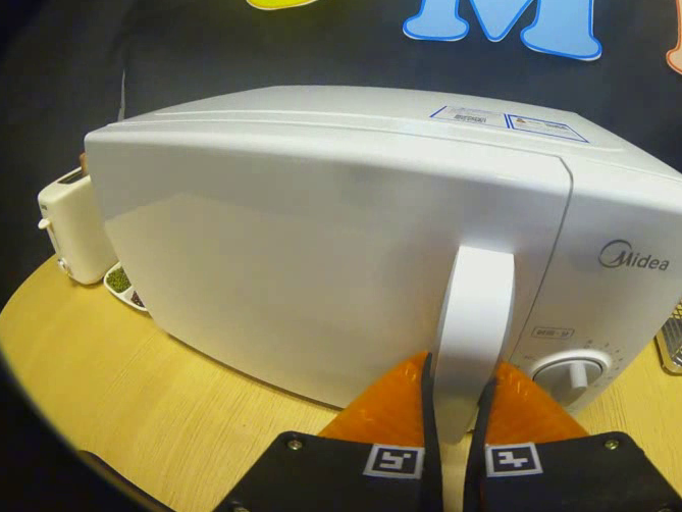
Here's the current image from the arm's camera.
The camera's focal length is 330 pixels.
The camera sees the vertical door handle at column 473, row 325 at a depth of 9 cm.
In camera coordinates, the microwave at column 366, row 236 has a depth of 11 cm.
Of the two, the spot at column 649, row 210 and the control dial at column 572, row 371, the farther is the control dial at column 572, row 371.
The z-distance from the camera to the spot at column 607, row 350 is 11 cm.
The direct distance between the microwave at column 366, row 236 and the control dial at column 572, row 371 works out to 11 cm.
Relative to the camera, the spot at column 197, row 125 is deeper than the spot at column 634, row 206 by 7 cm.
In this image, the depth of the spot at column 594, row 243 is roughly 8 cm.
